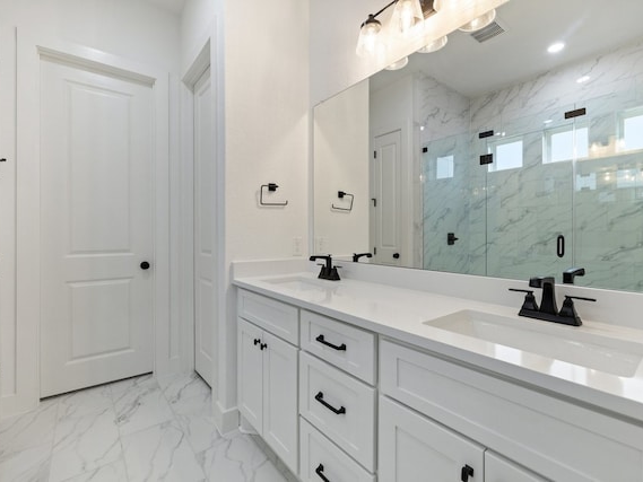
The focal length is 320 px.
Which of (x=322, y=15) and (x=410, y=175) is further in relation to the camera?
(x=322, y=15)

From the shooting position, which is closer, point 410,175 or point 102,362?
point 410,175

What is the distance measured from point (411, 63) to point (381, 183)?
58cm

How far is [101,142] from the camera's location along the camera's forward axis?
224 cm

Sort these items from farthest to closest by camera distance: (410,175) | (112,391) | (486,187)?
(112,391) → (410,175) → (486,187)

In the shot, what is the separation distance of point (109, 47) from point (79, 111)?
492mm

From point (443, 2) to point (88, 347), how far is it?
2906 mm

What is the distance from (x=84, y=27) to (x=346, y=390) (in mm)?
2758

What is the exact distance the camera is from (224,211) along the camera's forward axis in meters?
1.77

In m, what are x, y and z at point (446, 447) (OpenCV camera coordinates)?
(0.30, 0.49, 0.76)

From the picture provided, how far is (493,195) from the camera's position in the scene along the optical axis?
4.09 ft

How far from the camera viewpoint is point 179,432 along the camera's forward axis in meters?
1.76

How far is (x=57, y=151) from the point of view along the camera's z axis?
2.10 meters

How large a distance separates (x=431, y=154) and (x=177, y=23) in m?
2.31

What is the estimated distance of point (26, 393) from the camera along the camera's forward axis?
6.37 feet

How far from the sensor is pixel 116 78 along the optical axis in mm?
2294

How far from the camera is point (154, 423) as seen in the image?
1829 millimetres

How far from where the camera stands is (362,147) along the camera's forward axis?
1.85 metres

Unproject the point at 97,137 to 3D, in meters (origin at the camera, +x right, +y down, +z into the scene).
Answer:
(-1.56, -0.73, 2.23)

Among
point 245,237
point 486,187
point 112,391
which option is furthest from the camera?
point 112,391

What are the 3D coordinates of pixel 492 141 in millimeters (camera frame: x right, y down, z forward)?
(654, -382, 1236)

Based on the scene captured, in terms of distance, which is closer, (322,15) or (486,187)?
(486,187)

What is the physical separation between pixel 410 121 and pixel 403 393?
4.03 feet
